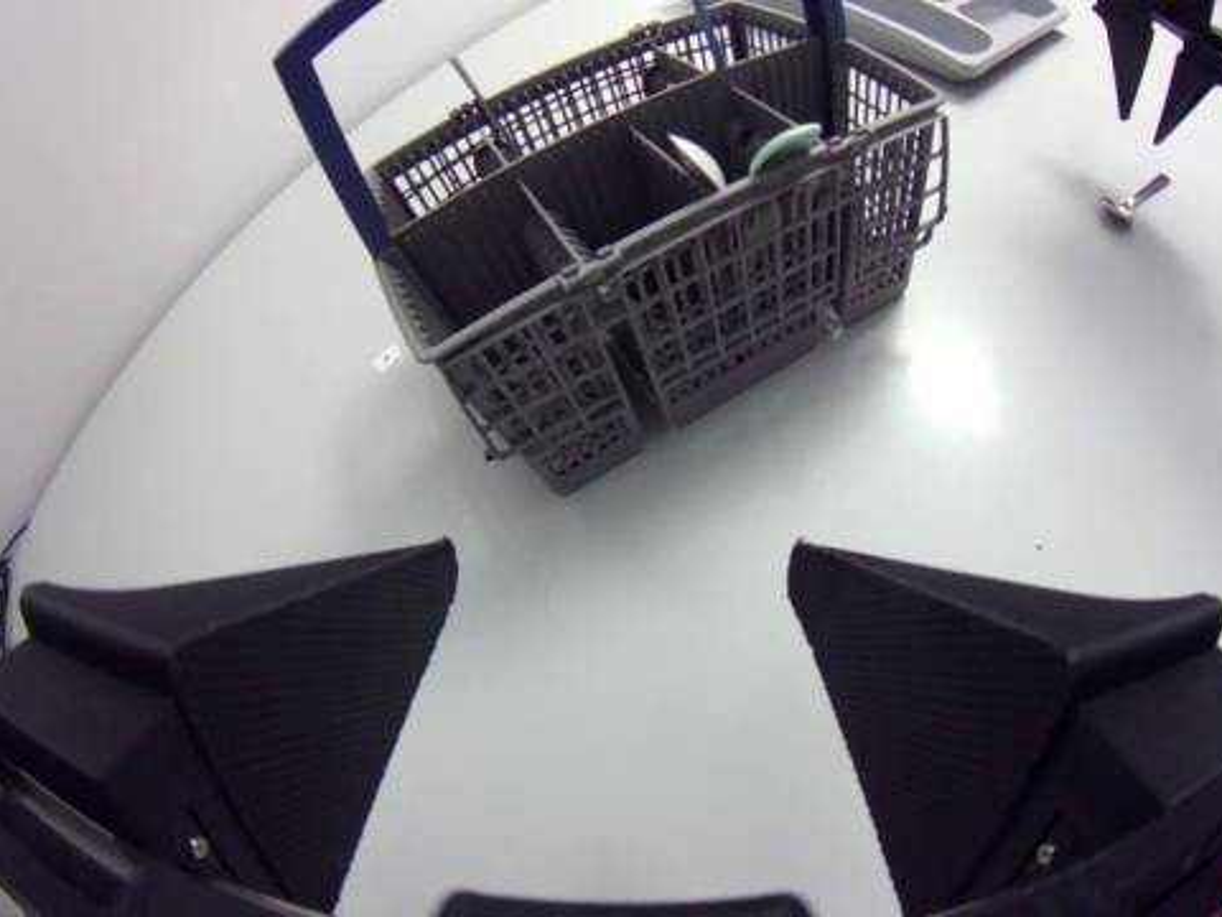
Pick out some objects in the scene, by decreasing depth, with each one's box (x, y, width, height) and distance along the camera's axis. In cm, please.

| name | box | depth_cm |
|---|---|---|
| gray plastic cutlery basket | [277, 0, 673, 492] | 17.2 |
| light green utensil | [748, 122, 74, 54] | 15.9 |

